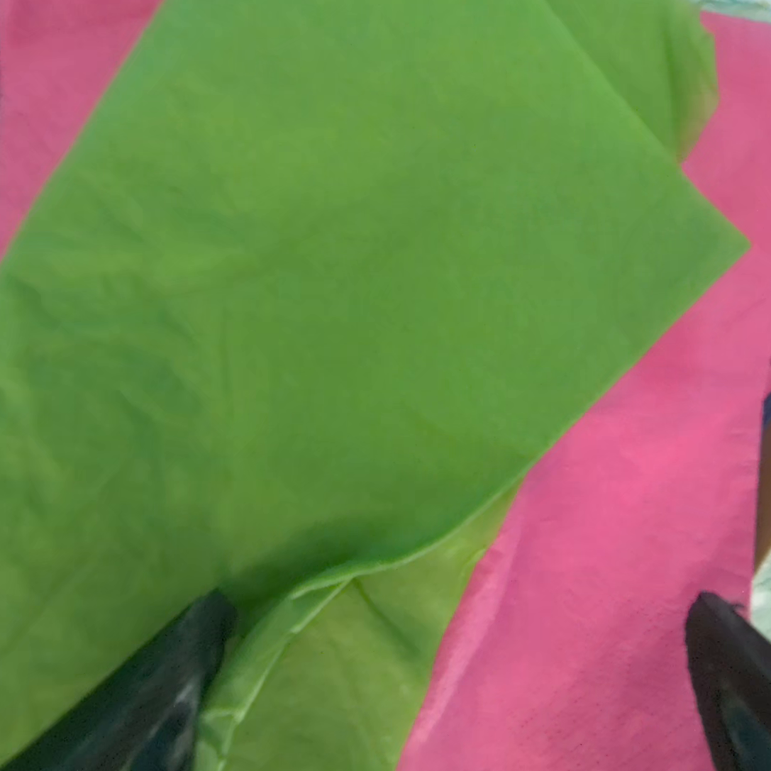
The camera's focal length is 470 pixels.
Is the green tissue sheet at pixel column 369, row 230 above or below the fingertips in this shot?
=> Above.
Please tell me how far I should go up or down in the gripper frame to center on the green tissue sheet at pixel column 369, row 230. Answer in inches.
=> Up 2.6 in.
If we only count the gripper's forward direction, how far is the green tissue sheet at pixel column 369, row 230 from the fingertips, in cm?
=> 3.0 cm.
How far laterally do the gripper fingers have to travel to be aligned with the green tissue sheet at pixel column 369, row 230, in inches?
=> Left 0.6 in.
